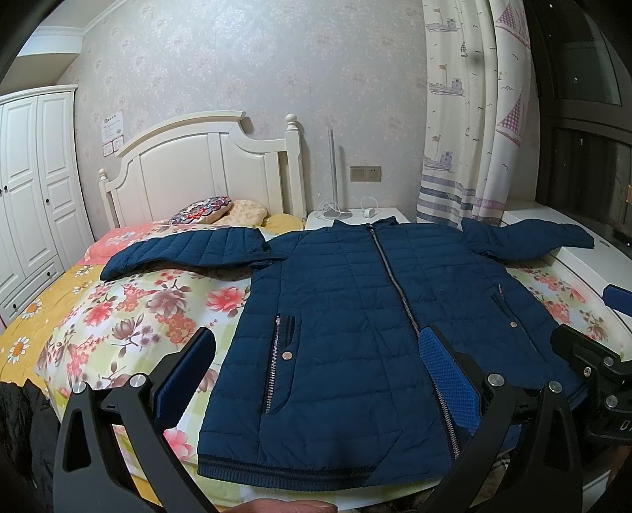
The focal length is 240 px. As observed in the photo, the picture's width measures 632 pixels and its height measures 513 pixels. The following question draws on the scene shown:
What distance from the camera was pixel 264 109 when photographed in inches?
44.55

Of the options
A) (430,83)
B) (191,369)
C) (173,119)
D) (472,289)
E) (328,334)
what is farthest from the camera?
(173,119)

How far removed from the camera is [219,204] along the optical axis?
1103 millimetres

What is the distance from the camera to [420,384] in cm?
23.0

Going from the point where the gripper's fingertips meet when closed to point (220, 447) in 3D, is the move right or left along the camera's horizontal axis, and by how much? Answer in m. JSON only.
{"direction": "left", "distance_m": 0.097}

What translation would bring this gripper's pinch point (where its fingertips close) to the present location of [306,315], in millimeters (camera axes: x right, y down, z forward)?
(-17, 48, 239)

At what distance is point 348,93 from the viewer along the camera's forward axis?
107.9cm

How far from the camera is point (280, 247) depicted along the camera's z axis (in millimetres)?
594

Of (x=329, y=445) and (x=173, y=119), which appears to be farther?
(x=173, y=119)

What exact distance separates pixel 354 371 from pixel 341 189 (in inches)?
47.52

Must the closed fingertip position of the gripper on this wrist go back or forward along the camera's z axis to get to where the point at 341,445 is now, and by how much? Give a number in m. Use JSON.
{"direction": "forward", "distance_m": 0.053}

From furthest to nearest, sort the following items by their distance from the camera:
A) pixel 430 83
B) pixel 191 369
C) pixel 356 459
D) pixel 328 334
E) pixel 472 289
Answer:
pixel 430 83
pixel 472 289
pixel 328 334
pixel 356 459
pixel 191 369

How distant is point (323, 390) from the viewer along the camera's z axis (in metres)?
0.248

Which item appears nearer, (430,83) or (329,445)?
(329,445)

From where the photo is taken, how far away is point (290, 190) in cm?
131.2

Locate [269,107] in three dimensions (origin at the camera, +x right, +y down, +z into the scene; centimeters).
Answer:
(-26.5, -84.2, 112.3)

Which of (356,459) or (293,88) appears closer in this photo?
(356,459)

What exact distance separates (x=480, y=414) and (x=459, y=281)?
40.6cm

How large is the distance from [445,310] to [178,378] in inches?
14.37

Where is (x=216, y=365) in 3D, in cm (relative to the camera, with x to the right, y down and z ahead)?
(-13.8, 14.1, 29.0)

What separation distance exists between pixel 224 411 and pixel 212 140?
4.469ft

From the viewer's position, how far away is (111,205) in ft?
4.340

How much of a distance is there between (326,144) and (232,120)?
21.35 inches

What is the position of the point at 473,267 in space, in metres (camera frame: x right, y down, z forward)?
(0.318, 0.013, 0.428)

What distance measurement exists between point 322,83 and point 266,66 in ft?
1.089

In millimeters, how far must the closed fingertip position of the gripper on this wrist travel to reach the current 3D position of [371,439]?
155

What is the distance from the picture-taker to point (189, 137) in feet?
3.757
